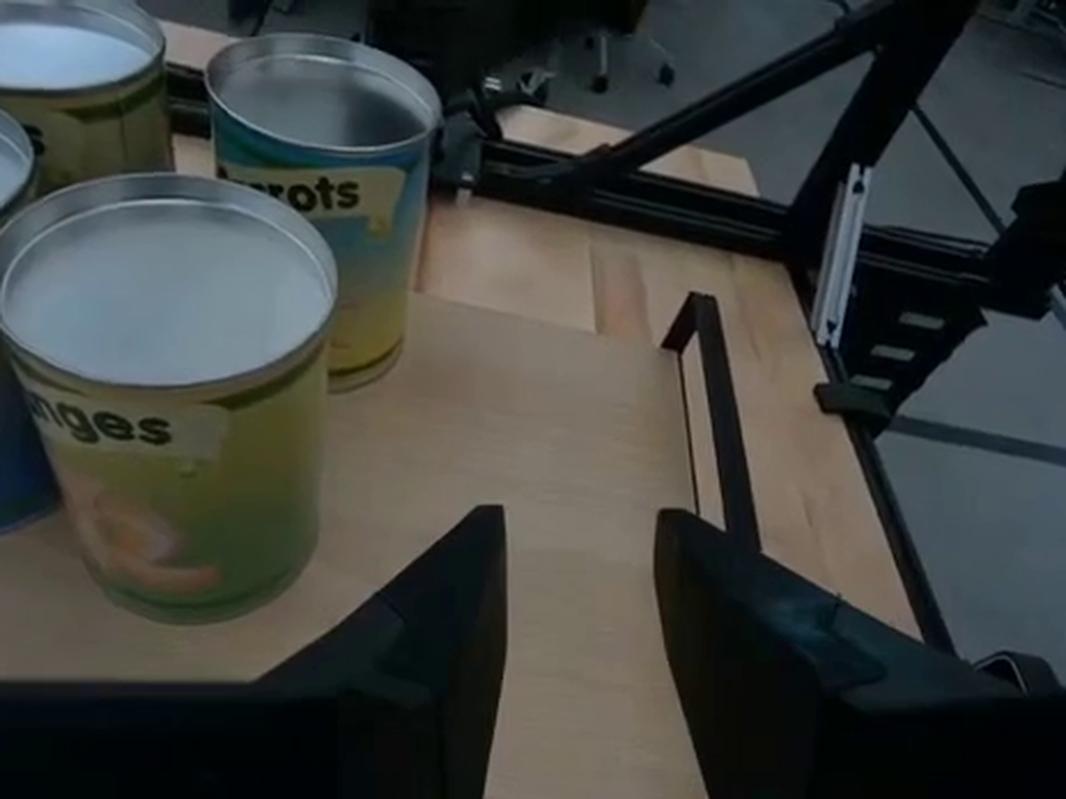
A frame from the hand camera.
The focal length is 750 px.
Suppose the green-spotted can at (325, 111) gets towed away from the white-topped can at (161, 274). Which side of the green-spotted can at (325, 111) is at the back, left or right? Left
Which is horizontally closer to the image's left edge, the green-spotted can at (325, 111) or the white-topped can at (161, 274)? The white-topped can
Which of the white-topped can at (161, 274) or the green-spotted can at (325, 111) leaves more empty space between itself and the bottom of the image? The green-spotted can
Reading the photo as a north-up map, which of the green-spotted can at (325, 111) or the white-topped can at (161, 274) would you reach first when walking in from its southern edge? The white-topped can
